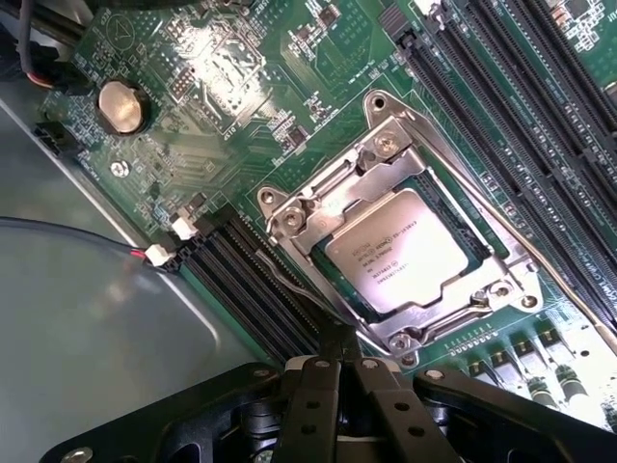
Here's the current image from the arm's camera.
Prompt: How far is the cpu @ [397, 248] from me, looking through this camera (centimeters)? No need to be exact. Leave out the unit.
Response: 14

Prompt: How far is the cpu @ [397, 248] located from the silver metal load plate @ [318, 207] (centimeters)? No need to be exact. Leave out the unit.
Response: 3

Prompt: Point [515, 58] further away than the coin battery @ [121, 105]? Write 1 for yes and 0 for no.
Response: 0

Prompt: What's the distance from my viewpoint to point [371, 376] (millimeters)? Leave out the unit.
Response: 105

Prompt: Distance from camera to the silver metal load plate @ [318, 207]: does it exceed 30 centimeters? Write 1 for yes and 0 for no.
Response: 0

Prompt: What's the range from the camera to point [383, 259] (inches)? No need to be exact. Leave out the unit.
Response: 6

